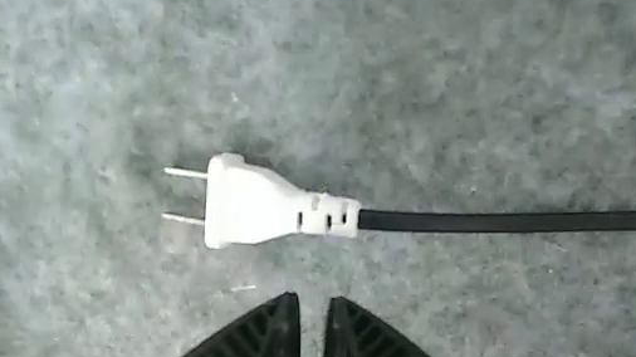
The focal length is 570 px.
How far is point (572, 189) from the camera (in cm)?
15.3
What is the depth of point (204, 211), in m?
0.163
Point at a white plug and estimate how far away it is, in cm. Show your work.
Pixel: (254, 206)
Opposite edges: (257, 167), (264, 241)
Size in pixels = √((264 − 257)² + (241 − 167)²) = 74 px
True size ≈ 1.9 cm
Distance from the camera = focal length × true size ÷ size in pixels = 570 × 1.9 ÷ 74 = 14.6 cm
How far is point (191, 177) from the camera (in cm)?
16.0
